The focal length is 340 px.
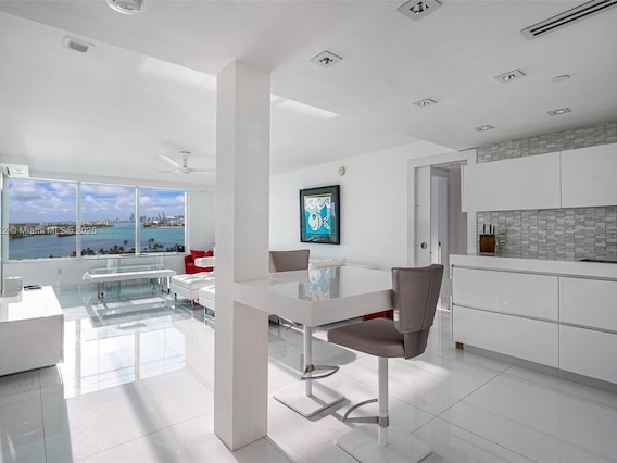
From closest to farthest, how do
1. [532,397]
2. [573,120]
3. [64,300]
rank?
1. [532,397]
2. [573,120]
3. [64,300]

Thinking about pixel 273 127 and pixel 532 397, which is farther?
pixel 273 127

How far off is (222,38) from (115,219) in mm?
7784

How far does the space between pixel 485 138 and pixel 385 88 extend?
1.98 meters

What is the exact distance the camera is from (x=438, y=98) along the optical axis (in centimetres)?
278

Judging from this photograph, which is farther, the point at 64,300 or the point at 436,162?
the point at 64,300

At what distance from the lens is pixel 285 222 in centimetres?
774

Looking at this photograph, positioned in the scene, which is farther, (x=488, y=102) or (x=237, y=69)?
(x=488, y=102)

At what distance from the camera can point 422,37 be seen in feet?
6.29

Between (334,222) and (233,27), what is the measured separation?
186 inches

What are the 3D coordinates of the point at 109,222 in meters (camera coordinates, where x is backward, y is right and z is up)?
(-8.23, -4.86, 0.23)

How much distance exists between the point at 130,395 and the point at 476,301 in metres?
3.29

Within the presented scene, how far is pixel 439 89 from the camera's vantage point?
261 cm

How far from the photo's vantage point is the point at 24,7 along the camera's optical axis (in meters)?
1.58

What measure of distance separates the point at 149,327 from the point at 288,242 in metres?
3.72

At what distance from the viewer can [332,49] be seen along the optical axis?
6.60ft

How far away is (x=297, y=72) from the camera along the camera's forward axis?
2.29 meters

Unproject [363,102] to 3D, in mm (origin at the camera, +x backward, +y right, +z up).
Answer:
(-2876, 461, 1088)

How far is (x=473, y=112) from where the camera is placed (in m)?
3.11

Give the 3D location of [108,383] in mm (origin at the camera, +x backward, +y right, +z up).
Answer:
(-2868, -1701, -1284)

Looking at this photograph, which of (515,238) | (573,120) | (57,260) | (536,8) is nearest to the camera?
(536,8)

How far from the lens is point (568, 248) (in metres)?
3.59

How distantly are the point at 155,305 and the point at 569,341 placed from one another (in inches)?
216
